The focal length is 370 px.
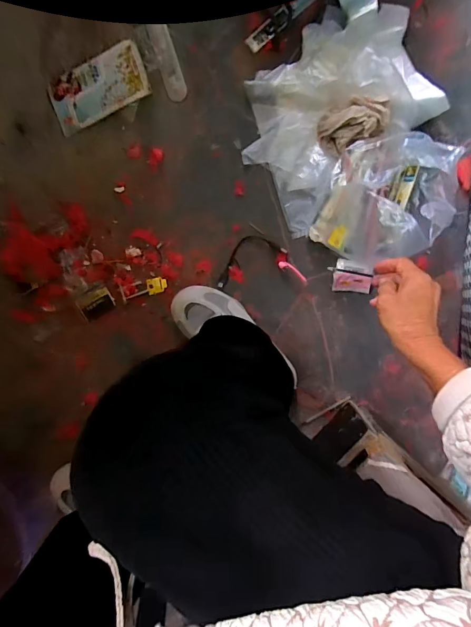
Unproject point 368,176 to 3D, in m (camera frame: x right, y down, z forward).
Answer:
(0.195, -0.202, 0.542)

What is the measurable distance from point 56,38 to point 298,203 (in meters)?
0.542

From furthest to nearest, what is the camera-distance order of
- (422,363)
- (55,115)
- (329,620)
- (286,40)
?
(55,115) > (286,40) > (422,363) > (329,620)

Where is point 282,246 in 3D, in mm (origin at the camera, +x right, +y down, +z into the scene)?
(80, -116, 636)

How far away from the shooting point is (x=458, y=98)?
59.3 cm

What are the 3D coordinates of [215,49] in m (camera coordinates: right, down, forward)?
(-0.035, -0.449, 0.628)

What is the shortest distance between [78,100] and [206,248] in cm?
35.9

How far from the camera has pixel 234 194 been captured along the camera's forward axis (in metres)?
0.634

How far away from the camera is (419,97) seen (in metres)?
0.572

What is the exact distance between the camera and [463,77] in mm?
586

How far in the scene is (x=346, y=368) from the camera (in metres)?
0.633

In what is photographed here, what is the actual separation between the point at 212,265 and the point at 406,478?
42.4 cm

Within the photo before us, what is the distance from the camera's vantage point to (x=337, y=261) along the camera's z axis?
0.623 meters

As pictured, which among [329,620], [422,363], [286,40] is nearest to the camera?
[329,620]

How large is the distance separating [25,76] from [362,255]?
2.275ft

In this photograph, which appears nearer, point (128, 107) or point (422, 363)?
point (422, 363)

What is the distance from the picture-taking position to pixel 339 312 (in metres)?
0.629

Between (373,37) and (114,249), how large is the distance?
546 millimetres

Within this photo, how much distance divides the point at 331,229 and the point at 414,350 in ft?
0.916

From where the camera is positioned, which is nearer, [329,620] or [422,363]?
[329,620]

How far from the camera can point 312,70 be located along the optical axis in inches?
23.31

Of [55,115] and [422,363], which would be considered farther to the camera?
[55,115]

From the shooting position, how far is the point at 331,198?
1.931 ft
